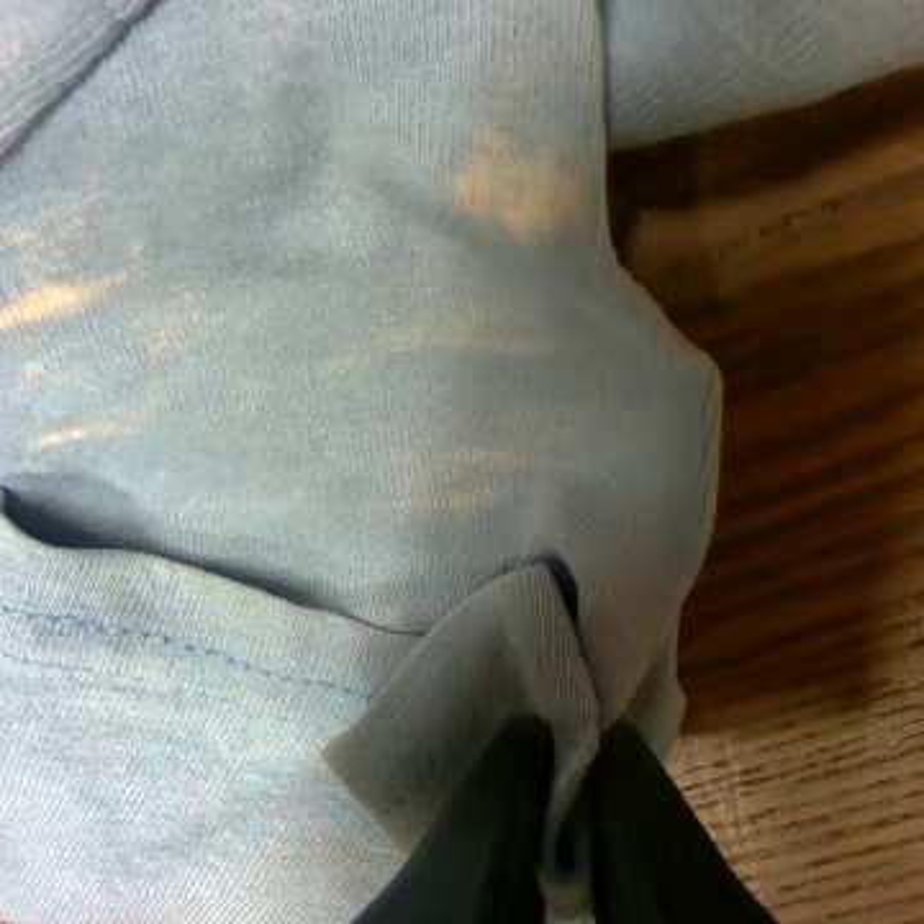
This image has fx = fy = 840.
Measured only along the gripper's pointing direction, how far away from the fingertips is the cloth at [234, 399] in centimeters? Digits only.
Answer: 1.4
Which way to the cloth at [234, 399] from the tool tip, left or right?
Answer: left
